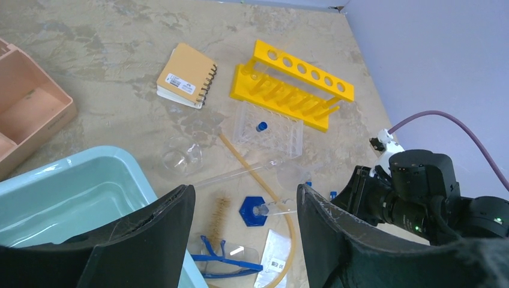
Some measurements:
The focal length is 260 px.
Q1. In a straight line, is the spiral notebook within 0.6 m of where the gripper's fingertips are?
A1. yes

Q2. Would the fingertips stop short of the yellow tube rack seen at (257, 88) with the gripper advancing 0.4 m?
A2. no

